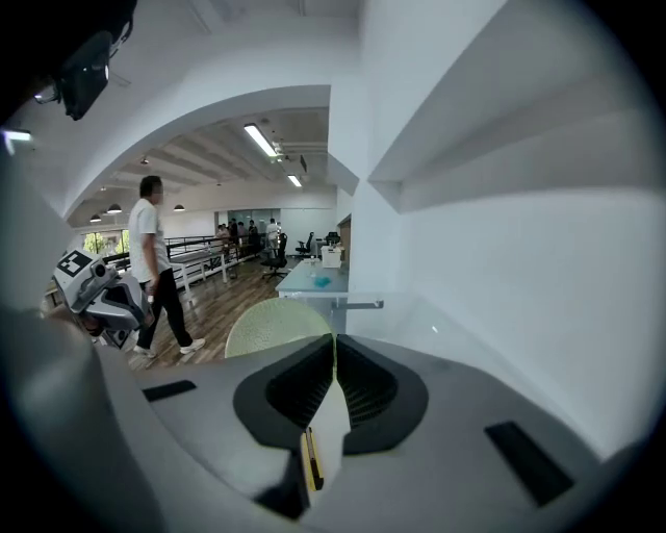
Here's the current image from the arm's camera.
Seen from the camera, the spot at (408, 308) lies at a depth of 508mm.
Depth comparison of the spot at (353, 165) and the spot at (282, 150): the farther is the spot at (282, 150).
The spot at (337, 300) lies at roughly 489mm from the camera.
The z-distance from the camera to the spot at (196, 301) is 2181mm.
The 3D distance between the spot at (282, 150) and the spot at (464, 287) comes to 3298mm.
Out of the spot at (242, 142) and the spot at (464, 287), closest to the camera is the spot at (464, 287).
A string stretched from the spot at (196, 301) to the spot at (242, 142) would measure 3533mm.
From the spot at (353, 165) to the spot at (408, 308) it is 651mm.
